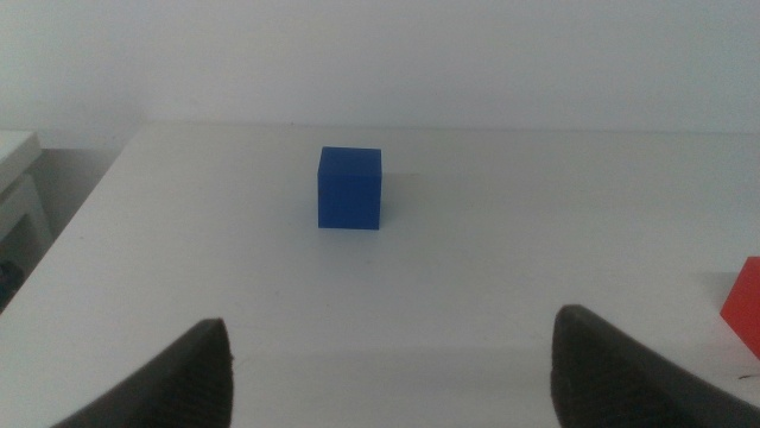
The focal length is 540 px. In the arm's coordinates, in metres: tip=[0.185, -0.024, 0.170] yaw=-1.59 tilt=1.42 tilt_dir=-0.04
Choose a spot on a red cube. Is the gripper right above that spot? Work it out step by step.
Red cube: at (743, 307)
Going straight down, the gripper lands: below the image
Gap right in the image ~ 0.241 m
Gap up in the image ~ 0.180 m
Image right, in the arm's axes = (cos(yaw), sin(yaw)) = (cos(-1.59), sin(-1.59)) = (-0.019, -1.000)
Image up, in the arm's axes = (-sin(yaw), cos(yaw)) = (1.000, -0.019)
Move = gap right * image right + gap up * image up = 0.241 * (-0.019, -1.000) + 0.180 * (1.000, -0.019) = (0.175, -0.244) m
Goal = tip + move = (0.185, -0.024) + (0.175, -0.244) = (0.360, -0.268) m
Length of the move = sqrt(0.175**2 + (-0.244)**2) = 0.300 m
Lined up (within 0.02 m)? 0.300 >= 0.02, so no
